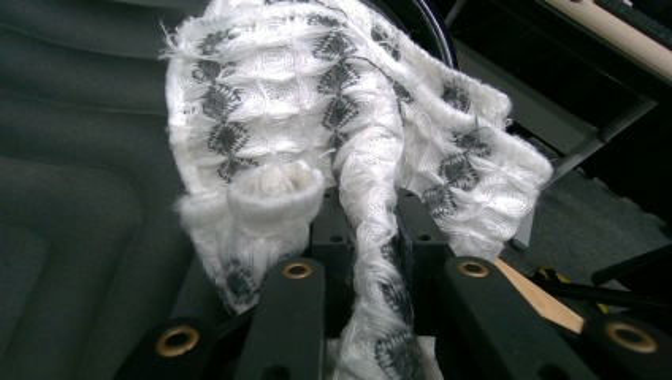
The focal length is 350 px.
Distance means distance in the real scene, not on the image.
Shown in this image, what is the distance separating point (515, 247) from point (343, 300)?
1.50m

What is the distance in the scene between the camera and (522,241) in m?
1.39

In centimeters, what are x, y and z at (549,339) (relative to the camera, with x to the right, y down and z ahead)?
(3.3, 2.3, 5.3)

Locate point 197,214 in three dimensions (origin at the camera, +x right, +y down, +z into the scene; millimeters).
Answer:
(-40, 7, 100)

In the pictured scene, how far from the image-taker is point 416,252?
0.08 m

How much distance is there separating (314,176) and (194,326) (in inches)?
2.02

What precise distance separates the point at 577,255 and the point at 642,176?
0.62 metres

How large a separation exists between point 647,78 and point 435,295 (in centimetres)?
106.1

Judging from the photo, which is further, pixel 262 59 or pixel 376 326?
pixel 262 59

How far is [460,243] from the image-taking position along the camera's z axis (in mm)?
125

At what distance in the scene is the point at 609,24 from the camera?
849mm

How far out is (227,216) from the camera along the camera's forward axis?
98 millimetres

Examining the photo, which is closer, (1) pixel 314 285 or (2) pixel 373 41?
(1) pixel 314 285

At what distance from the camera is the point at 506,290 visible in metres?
0.06

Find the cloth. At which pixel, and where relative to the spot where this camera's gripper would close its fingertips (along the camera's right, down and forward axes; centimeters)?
(317, 102), offset (-1.5, -3.7, 0.9)

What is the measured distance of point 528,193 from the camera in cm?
12.6

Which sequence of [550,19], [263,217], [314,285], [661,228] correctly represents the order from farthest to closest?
[661,228], [550,19], [263,217], [314,285]

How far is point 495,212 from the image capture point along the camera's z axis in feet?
0.40
